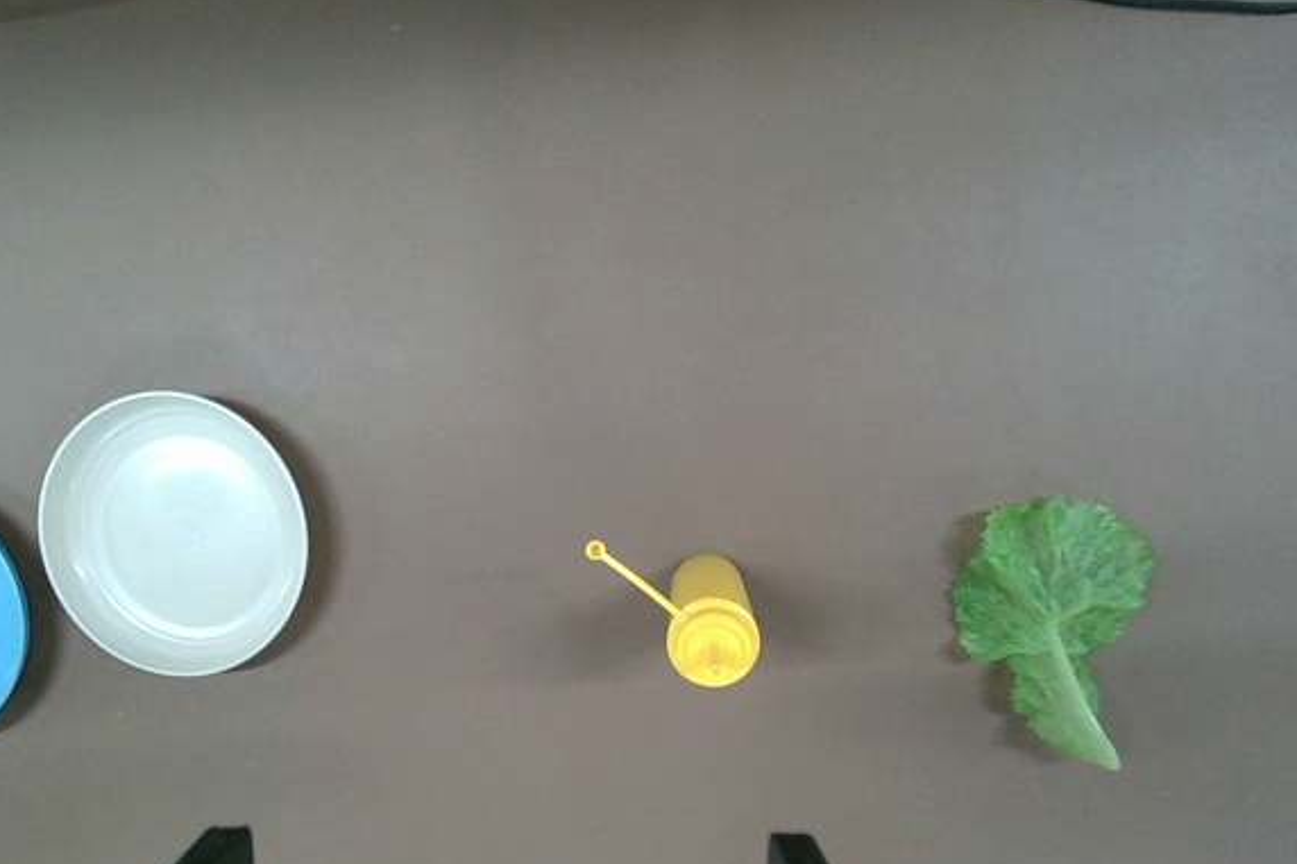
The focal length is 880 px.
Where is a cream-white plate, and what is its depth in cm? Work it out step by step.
Position in the image: (171, 509)
Endpoints: (173, 393), (173, 674)
Span in pixels = 674 − 393 = 281 px
True span ≈ 19.7 cm
Depth = focal length × true span ÷ span in pixels = 880 × 19.7 ÷ 281 = 61.7 cm
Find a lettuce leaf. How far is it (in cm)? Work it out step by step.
Position in the image: (1053, 586)
Endpoints: (1029, 718), (1067, 499)
Span in pixels = √((1067 − 1029)² + (718 − 499)²) = 222 px
True span ≈ 14.0 cm
Depth = focal length × true span ÷ span in pixels = 880 × 14.0 ÷ 222 = 55.5 cm
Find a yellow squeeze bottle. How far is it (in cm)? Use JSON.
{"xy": [715, 642], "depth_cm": 44.1}
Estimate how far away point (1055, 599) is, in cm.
54.0
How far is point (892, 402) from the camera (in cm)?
55.6
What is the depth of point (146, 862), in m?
0.667
